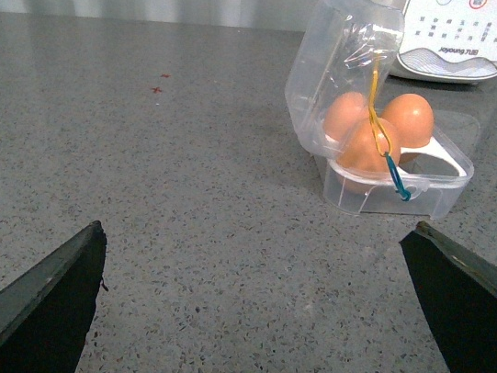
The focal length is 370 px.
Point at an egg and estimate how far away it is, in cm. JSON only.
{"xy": [409, 111], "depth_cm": 28.3}
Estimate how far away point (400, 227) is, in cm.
25.4
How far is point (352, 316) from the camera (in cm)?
19.2
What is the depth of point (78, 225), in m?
0.238
